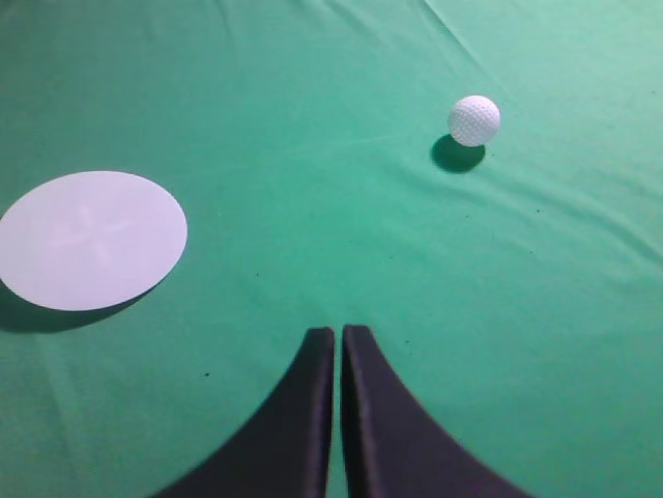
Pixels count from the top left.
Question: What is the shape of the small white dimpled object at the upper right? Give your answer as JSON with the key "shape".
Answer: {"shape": "sphere"}

Question: Answer this for the image: the flat white round plate near x=92, y=239 closer to the camera than the spot at pixel x=544, y=471? (Y/N)
Answer: N

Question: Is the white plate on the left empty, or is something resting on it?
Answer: Empty

Question: Distance of the spot at pixel x=512, y=408 relative to the spot at pixel x=544, y=471? Measure in cm. Digits only.
Answer: 3.3

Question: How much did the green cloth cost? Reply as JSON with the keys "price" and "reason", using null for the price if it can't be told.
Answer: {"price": null, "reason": "The photo can't show what the cloth cost."}

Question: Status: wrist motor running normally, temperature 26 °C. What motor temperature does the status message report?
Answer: 26 °C

Question: how far is the flat white round plate near x=92, y=239 from the spot at pixel x=494, y=74 in real life
Measure in cm. Digits only.
Answer: 37.8

